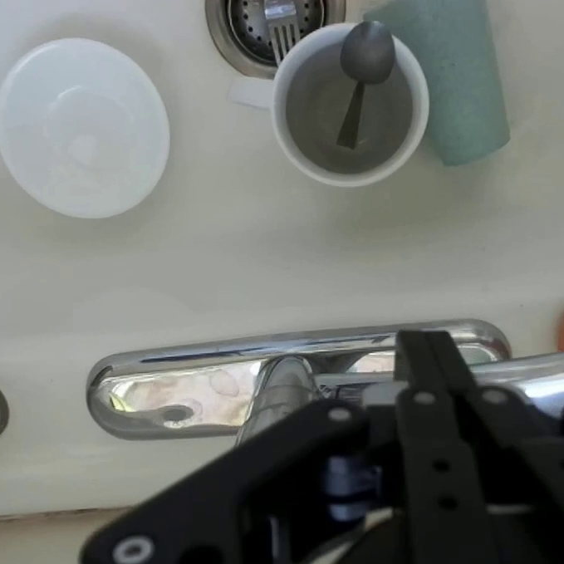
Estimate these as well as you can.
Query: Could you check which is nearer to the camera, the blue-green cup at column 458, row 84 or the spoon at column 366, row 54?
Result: the spoon
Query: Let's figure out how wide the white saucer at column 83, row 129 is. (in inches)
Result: ~5.4 in
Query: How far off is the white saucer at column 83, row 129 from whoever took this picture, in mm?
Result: ~499 mm
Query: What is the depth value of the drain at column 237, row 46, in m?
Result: ~0.511 m
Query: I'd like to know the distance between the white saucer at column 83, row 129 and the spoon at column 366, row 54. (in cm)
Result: ~25.3 cm
